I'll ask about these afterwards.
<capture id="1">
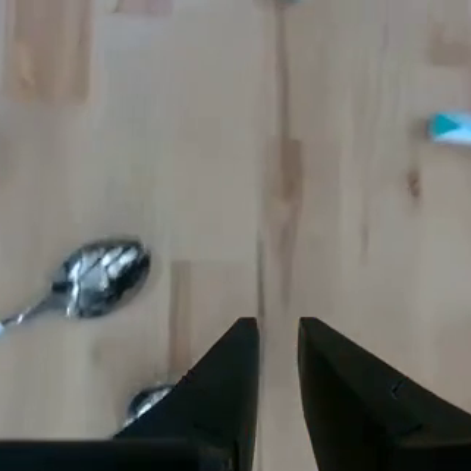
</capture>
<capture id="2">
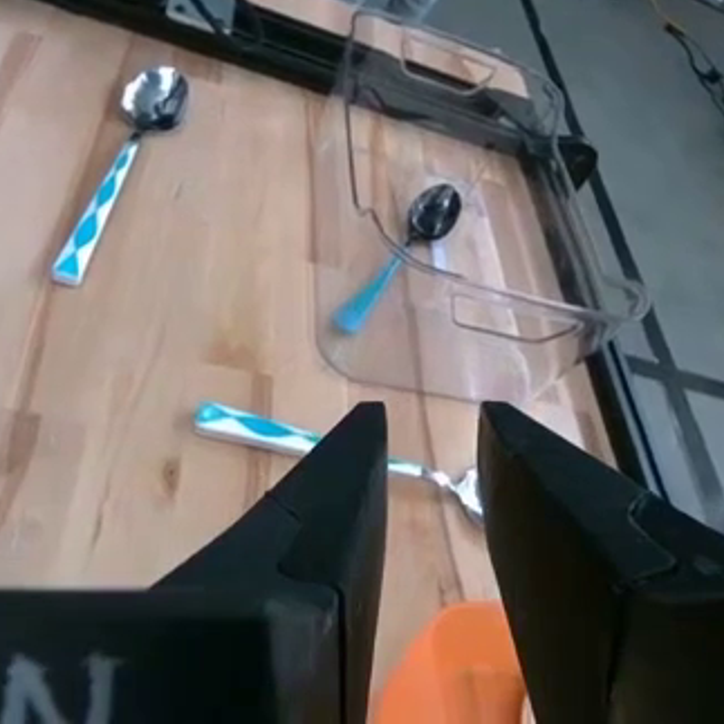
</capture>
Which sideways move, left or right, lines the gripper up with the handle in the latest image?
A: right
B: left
B
